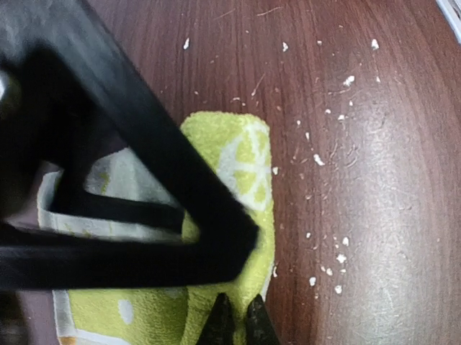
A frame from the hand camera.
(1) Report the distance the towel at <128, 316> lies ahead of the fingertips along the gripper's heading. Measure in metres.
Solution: 0.005 m
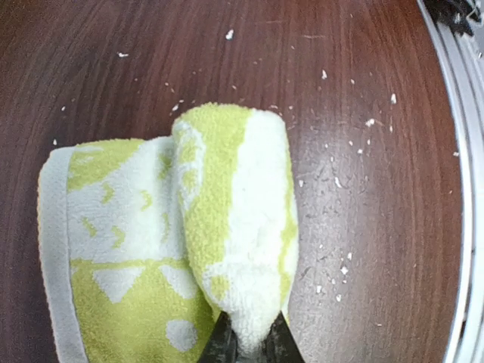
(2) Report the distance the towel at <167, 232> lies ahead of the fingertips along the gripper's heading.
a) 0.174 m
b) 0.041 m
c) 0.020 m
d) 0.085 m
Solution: c)
